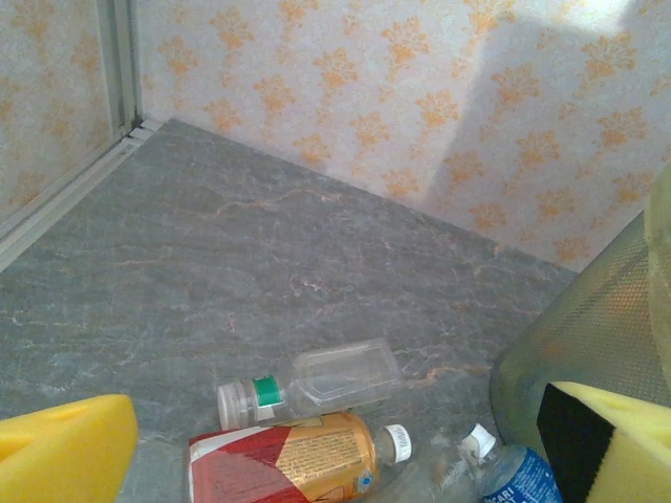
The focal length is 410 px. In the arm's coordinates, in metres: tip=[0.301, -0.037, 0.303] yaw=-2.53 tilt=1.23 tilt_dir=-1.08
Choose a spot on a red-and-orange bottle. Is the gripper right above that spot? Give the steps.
Red-and-orange bottle: pixel (282, 456)
Spot straight below the gripper: below the picture
Offset right in the picture ~ 0.032 m
Offset up in the picture ~ 0.058 m
Picture right, in the arm's axes = (cos(yaw), sin(yaw)) = (cos(-2.53), sin(-2.53)) = (-0.819, -0.574)
Picture up, in the arm's axes = (-sin(yaw), cos(yaw)) = (0.574, -0.819)
Move = offset right * picture right + offset up * picture up = 0.032 * (-0.819, -0.574) + 0.058 * (0.574, -0.819) = (0.007, -0.066) m
Goal = tip + move = (0.301, -0.037) + (0.007, -0.066) = (0.308, -0.103) m
Distance to move = sqrt(0.007**2 + (-0.066)**2) = 0.066 m
Lined up (within 0.02 m)? 0.066 >= 0.02, so no
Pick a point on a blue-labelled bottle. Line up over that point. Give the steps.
Blue-labelled bottle: pixel (514, 477)
Spot straight below the gripper: below the picture
Offset right in the picture ~ 0.233 m
Offset up in the picture ~ 0.061 m
Picture right, in the arm's axes = (cos(yaw), sin(yaw)) = (cos(-2.53), sin(-2.53)) = (-0.819, -0.574)
Picture up, in the arm's axes = (-sin(yaw), cos(yaw)) = (0.574, -0.819)
Move = offset right * picture right + offset up * picture up = 0.233 * (-0.819, -0.574) + 0.061 * (0.574, -0.819) = (-0.156, -0.184) m
Goal = tip + move = (0.301, -0.037) + (-0.156, -0.184) = (0.145, -0.221) m
Distance to move = sqrt((-0.156)**2 + (-0.184)**2) = 0.241 m
Lined up before the move (within 0.02 m)? 0.241 >= 0.02, so no
